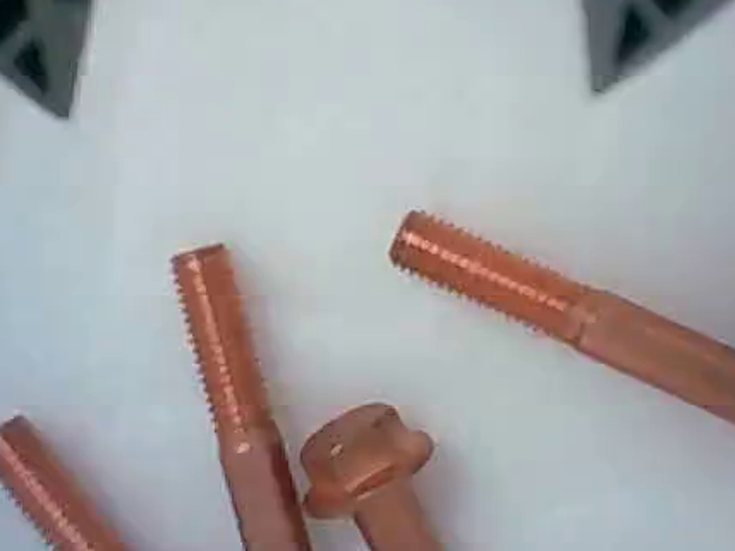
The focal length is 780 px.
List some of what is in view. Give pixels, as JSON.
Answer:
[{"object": "bolts", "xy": [256, 429]}]

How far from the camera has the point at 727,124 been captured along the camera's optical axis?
1.99 inches

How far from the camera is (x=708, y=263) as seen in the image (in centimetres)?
5.1

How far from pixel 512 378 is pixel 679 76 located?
21 millimetres

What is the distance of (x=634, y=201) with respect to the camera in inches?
1.97

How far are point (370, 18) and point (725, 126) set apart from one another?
0.076 feet

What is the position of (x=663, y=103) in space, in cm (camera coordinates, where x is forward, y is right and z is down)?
(5.0, 1.8, -1.1)

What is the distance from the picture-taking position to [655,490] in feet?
0.167

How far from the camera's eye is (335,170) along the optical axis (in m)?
0.048

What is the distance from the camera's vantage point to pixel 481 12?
0.158 feet

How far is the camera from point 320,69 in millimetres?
47

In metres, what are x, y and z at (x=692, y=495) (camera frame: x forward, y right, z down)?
(0.051, 0.020, 0.013)

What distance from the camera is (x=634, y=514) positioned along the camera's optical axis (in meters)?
0.051

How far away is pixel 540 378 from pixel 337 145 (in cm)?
1.9
